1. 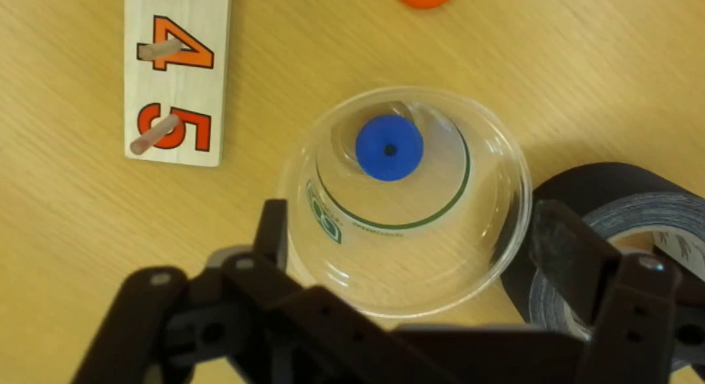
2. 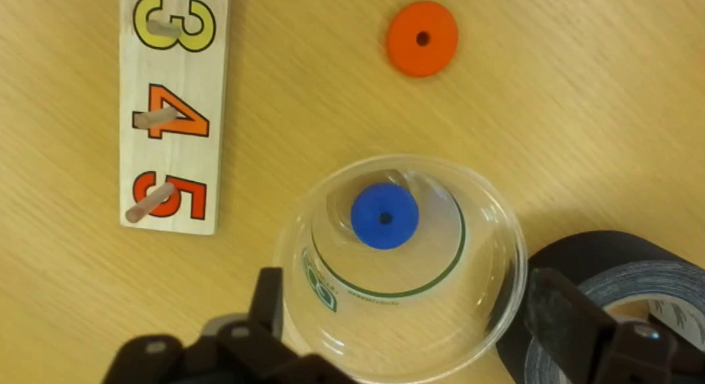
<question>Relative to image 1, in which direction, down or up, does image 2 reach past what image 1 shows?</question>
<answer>up</answer>
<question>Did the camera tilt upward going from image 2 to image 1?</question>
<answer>no</answer>
